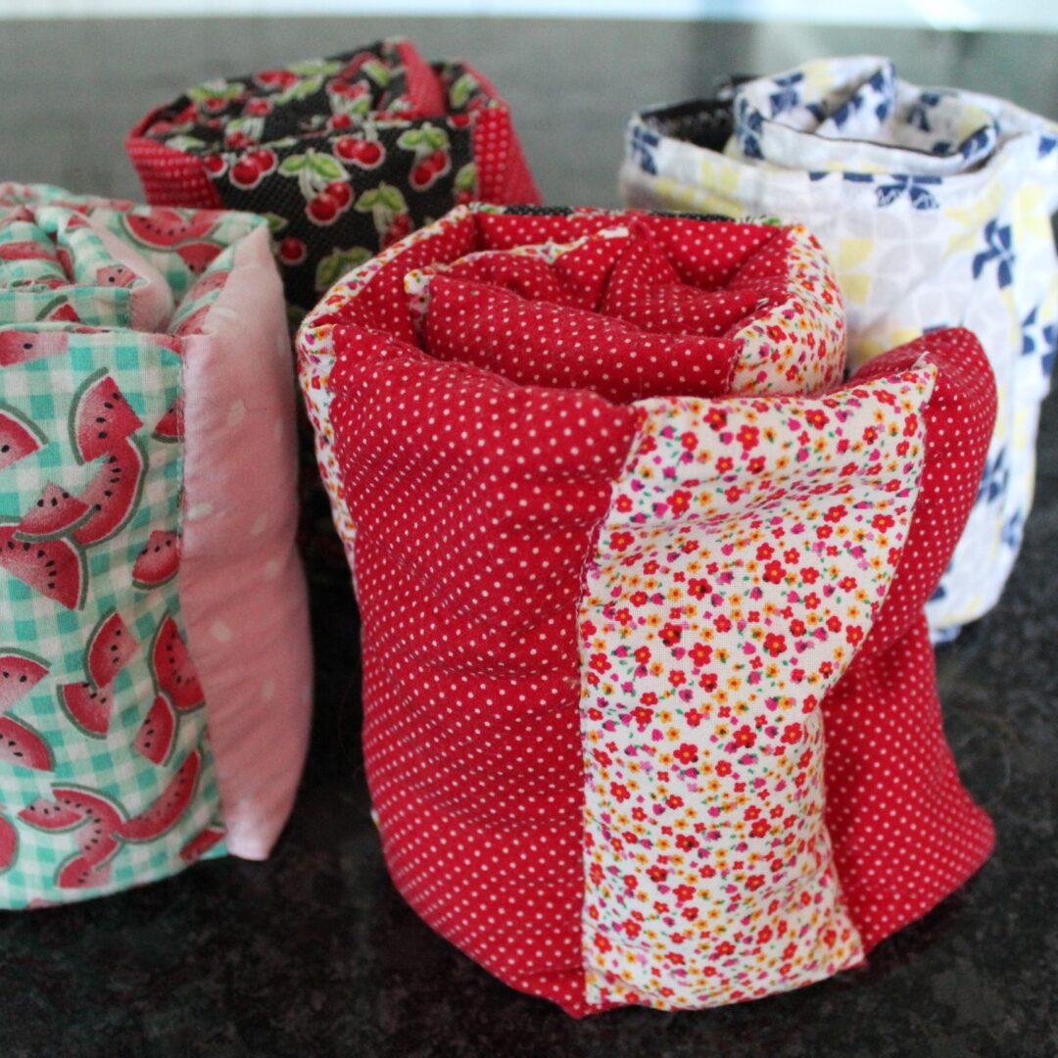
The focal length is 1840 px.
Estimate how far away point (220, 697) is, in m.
0.433
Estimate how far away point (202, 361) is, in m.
0.395
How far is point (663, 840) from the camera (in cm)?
38.8
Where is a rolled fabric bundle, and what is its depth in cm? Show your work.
Location: (646, 600)
Opposite edges: (551, 213), (747, 993)
Span in pixels = √((747 - 551)² + (993 - 213)²) = 804 px
Real span ≈ 17.0 cm
Depth = focal length · real span / span in pixels = 1840 · 17.0 / 804 = 38.9 cm
